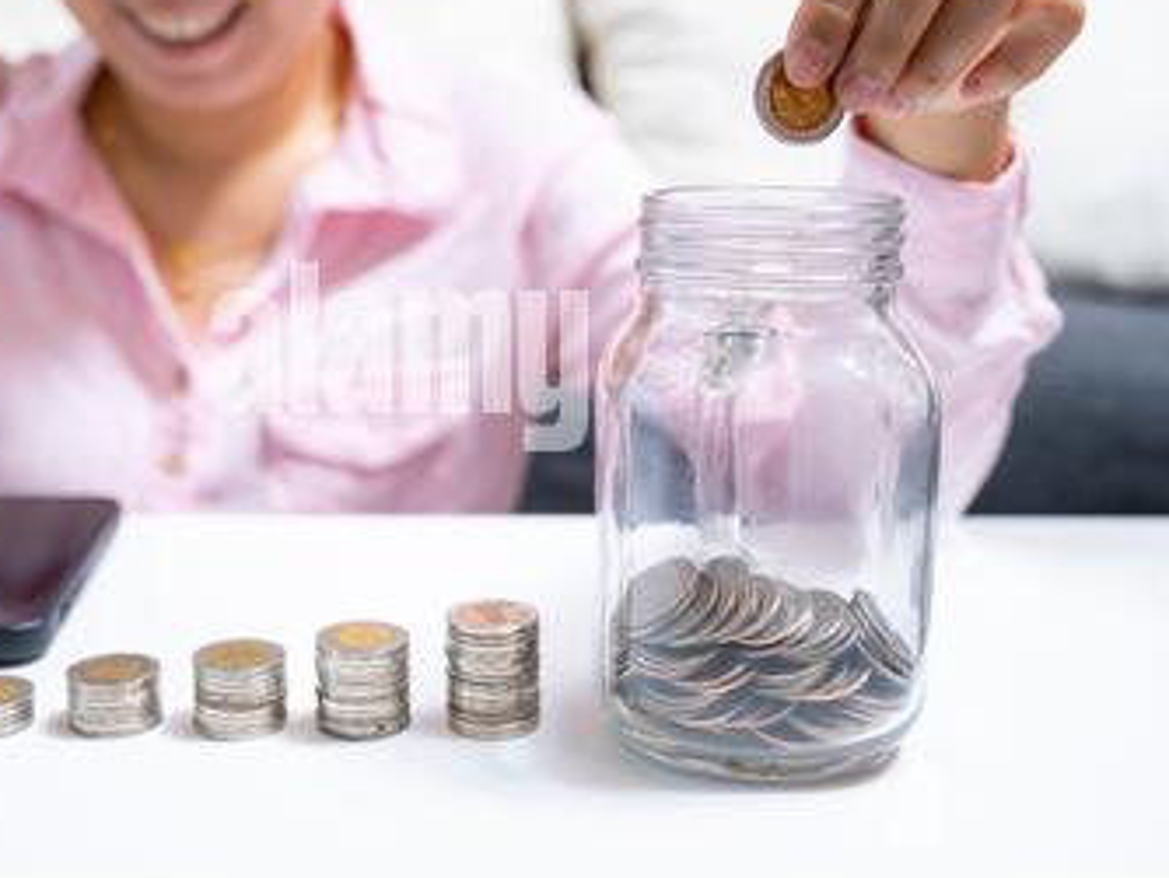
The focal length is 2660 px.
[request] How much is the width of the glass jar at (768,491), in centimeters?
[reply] 9.7 cm
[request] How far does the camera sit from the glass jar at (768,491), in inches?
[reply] 32.1 in
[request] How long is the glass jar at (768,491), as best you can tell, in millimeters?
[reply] 170 mm
